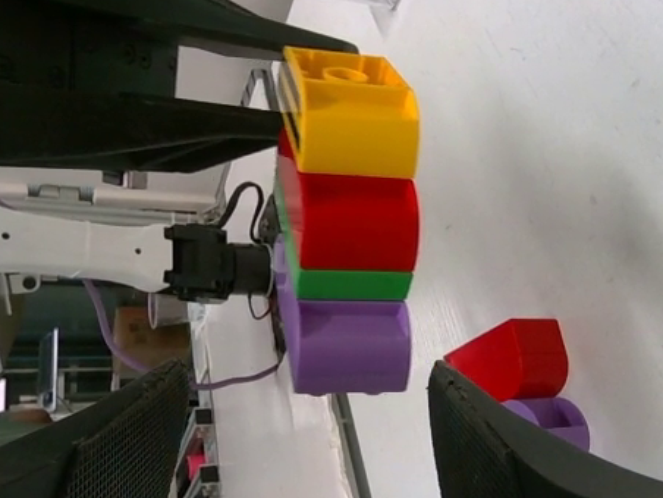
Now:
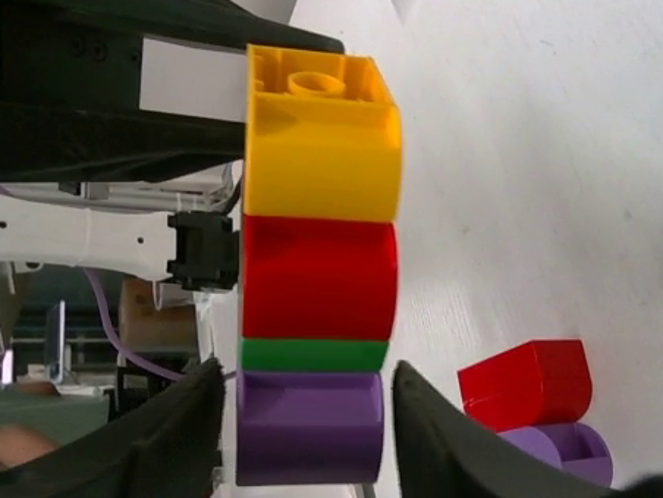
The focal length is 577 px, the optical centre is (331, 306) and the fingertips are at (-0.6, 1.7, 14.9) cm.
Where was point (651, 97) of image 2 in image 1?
[610, 92]
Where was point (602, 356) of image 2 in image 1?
[575, 332]
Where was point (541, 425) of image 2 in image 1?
[523, 398]
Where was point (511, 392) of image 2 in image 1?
[492, 369]
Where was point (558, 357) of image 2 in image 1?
[535, 334]
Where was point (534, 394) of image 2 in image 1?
[514, 369]
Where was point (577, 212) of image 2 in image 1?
[548, 201]
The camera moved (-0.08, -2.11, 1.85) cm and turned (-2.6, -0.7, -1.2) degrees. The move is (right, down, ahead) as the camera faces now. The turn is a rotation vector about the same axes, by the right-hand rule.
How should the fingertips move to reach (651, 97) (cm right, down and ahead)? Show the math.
Same point in image 1: (610, 92)
Lens distortion: small
Corrected for the turn = (610, 92) rotated by (2.6, 0.7, 1.2) degrees = (629, 66)
Disparity in y = 66 - 97 = -31 px
Pixels from centre = 66 - 306 = -240 px
Depth = (focal length * move down - pixels from centre * move ahead) / disparity = (577 * (-2.11) - (-240) * 1.85) / (-31) = (-1217.47 - (-444)) / (-31) = -773.47 / (-31) = 25.0 cm
Right of the camera ~ 14.1 cm
Down from the camera ~ -9.2 cm
From the fingertips = (right, down, depth) - fingertips = (14.1, -9.2, 25.0) - (-0.6, 1.7, 14.9) = (14.7, -10.9, 10.1) cm
Is that point where the fingertips would close? no
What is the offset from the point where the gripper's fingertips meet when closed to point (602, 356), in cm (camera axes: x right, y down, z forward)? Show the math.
Same point in image 1: (575, 332)
Lens distortion: small
Corrected for the turn = (575, 332) rotated by (2.6, 0.7, 1.2) degrees = (583, 311)
Disparity in y = 311 - 356 = -45 px
Pixels from centre = 311 - 306 = 5 px
Depth = (focal length * move down - pixels from centre * move ahead) / disparity = (577 * (-2.11) - 5 * 1.85) / (-45) = (-1217.47 - 9.25) / (-45) = -1226.72 / (-45) = 27.3 cm
Right of the camera = (x - centre x) * depth / focal length = (602 - 331) * 27.3 / 577 = 12.8 cm
Down from the camera = (y - centre y) * depth / focal length = (356 - 306) * 27.3 / 577 = 2.4 cm
From the fingertips = (right, down, depth) - fingertips = (12.8, 2.4, 27.3) - (-0.6, 1.7, 14.9) = (13.4, 0.7, 12.4) cm
Is that point where the fingertips would close? no
